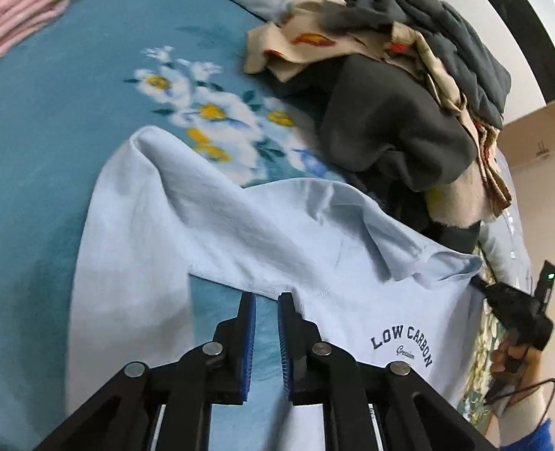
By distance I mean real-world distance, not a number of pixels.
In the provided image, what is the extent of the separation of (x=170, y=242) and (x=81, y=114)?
13.9 cm

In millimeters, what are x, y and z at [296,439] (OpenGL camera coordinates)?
(20, -190, -167)

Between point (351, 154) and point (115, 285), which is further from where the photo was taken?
point (351, 154)

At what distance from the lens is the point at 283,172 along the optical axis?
23.5 cm

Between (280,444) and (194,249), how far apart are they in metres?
0.190

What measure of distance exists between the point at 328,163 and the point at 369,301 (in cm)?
15.1

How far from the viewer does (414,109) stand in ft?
0.633

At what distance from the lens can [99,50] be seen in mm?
165

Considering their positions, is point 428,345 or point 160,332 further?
point 428,345

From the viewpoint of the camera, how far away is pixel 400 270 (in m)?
0.244

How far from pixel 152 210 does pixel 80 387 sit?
0.143 m

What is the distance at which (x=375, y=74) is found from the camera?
189 millimetres

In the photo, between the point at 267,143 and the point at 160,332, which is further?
the point at 267,143

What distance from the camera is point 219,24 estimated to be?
0.813 feet

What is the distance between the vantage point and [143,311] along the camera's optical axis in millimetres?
148

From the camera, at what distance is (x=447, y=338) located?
287mm

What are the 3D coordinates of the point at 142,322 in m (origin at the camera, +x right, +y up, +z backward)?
(-0.090, -0.066, -0.145)

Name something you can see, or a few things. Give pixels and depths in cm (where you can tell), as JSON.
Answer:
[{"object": "blue floral bed cover", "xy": [11, 172]}, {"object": "light blue T-shirt", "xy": [259, 226], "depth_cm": 18.6}]
